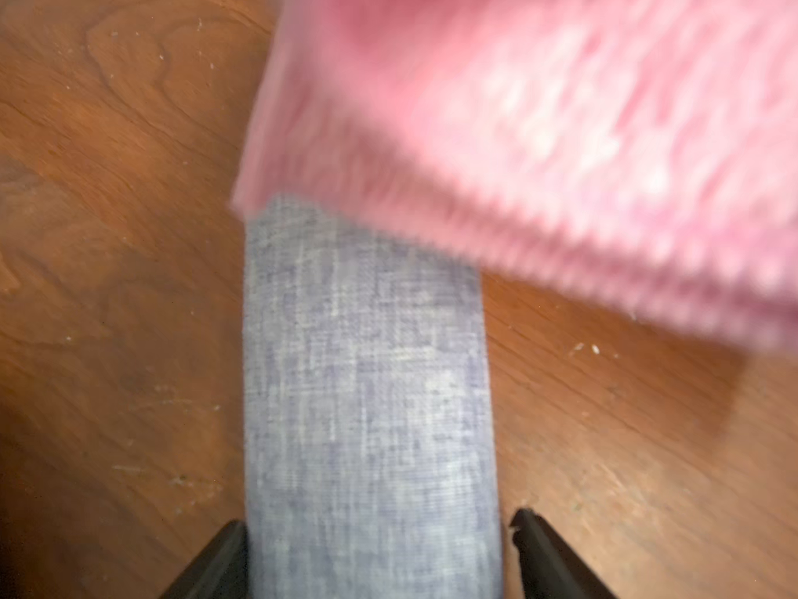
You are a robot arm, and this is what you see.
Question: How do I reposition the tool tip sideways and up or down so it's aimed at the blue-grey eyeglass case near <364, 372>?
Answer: Left by 6 mm, up by 38 mm.

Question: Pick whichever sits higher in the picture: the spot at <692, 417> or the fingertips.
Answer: The spot at <692, 417>.

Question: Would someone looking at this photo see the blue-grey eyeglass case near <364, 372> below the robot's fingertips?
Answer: No.

